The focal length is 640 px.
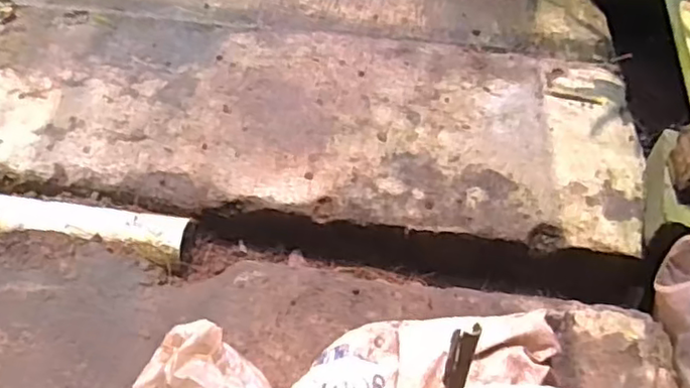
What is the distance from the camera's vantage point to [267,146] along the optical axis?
43.57 inches

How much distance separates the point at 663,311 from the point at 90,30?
1148mm

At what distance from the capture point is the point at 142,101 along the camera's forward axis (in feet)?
3.867

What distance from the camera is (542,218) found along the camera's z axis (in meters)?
1.015

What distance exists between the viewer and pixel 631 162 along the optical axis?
3.529 ft

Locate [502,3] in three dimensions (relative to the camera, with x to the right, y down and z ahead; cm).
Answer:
(33.5, -40.1, 137.7)

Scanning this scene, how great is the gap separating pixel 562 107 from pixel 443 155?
25.9 cm

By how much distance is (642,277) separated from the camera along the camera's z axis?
971 mm

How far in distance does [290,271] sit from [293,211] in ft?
0.406

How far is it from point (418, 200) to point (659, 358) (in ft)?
1.360

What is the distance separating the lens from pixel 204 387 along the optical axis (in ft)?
2.404

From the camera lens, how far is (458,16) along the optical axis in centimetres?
135.2

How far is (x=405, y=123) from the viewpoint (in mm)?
1138

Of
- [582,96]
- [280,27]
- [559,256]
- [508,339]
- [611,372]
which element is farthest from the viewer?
[280,27]

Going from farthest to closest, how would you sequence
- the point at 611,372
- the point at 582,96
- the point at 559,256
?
the point at 582,96 → the point at 559,256 → the point at 611,372

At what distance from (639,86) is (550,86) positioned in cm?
24.7

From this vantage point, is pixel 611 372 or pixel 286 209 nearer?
pixel 611 372

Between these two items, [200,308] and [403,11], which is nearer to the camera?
[200,308]

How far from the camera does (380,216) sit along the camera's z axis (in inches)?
39.93

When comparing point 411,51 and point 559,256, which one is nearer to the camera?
point 559,256

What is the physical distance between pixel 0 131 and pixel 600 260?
1.025 meters

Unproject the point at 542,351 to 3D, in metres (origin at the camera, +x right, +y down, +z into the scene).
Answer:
(0.240, 0.191, 0.767)

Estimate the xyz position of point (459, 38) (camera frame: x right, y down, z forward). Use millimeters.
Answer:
(233, -310, 1305)
